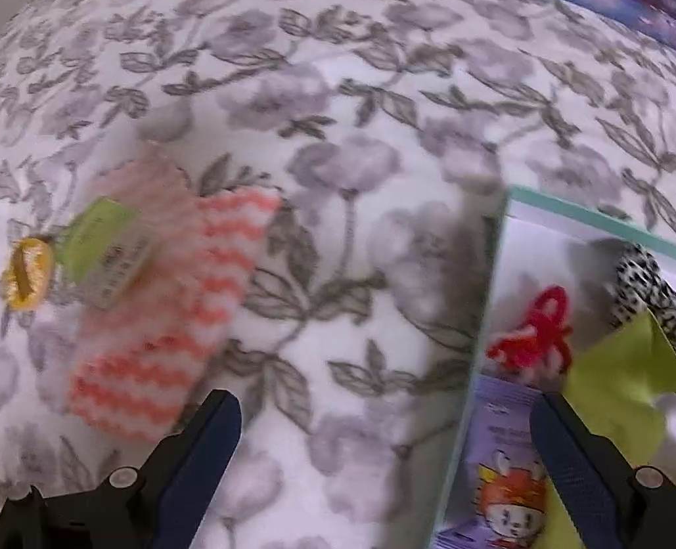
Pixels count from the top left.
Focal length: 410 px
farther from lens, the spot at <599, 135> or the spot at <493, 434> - The spot at <599, 135>.
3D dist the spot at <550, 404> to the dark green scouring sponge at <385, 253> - Not in view.
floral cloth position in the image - <359, 111>
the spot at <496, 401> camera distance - 18.0 cm.
